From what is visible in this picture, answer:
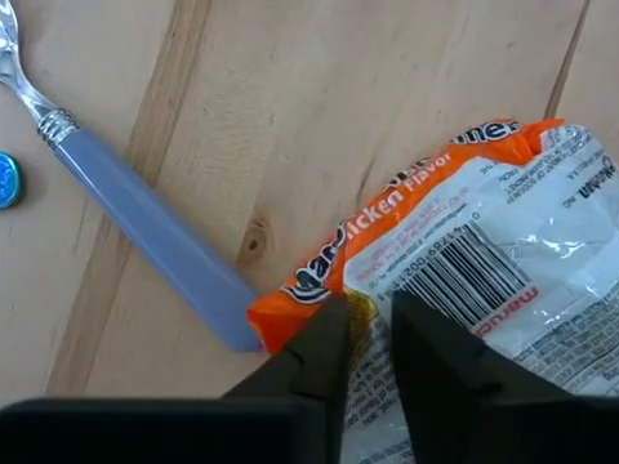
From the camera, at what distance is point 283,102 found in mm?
137

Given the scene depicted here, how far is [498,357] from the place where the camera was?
2.67 inches

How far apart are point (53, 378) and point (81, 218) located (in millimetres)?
51

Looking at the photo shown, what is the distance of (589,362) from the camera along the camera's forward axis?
9.3 centimetres

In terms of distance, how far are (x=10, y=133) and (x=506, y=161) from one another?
14.6 cm

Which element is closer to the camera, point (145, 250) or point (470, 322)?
point (470, 322)

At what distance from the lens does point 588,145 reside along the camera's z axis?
102 millimetres

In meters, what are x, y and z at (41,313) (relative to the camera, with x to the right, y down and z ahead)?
(-0.083, 0.026, 0.134)

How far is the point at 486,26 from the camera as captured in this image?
0.14 m

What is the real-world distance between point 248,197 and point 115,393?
0.07 metres

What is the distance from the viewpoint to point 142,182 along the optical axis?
0.424 feet

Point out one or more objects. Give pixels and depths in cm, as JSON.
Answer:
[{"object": "ramen packet", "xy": [521, 270], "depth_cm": 9.6}]

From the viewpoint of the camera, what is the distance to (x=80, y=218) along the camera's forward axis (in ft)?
0.44

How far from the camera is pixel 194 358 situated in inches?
5.33

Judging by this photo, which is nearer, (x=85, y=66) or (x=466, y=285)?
(x=466, y=285)

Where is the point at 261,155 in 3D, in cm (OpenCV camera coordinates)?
(-1.5, -2.5, 13.6)
